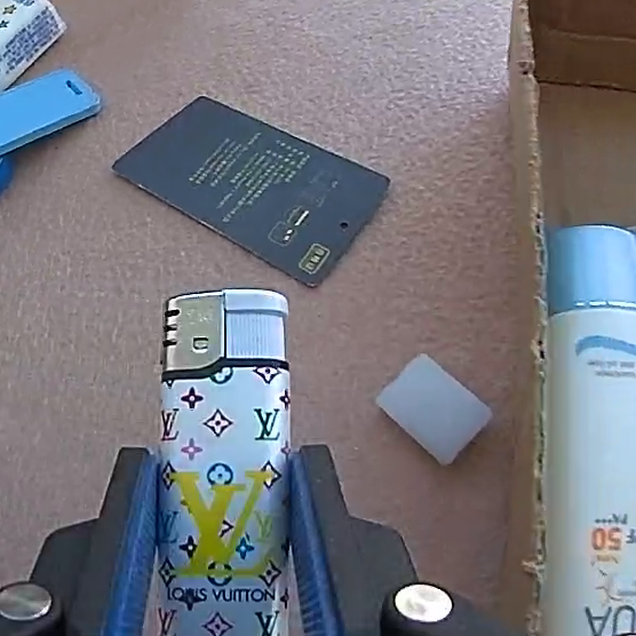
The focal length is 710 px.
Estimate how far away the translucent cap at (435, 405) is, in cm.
20.6
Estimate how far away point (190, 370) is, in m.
0.118
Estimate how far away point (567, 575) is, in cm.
14.1
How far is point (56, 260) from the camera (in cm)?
26.3
